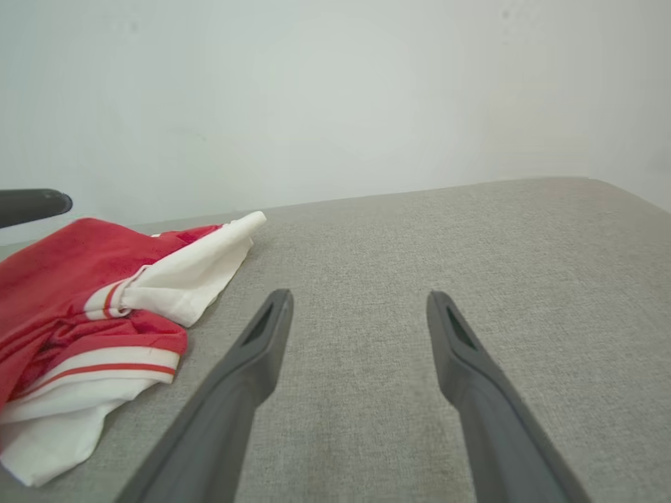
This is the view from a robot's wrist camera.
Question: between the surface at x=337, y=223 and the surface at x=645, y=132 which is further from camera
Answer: The surface at x=645, y=132

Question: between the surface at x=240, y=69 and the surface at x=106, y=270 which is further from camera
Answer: The surface at x=240, y=69

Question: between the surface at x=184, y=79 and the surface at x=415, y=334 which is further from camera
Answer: The surface at x=184, y=79

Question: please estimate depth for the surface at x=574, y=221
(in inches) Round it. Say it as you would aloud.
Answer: Twelve inches

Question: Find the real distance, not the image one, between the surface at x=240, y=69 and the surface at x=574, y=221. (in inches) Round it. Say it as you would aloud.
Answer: Twenty inches

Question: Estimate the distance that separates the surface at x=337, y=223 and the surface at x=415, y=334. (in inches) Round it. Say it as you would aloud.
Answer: Seven inches

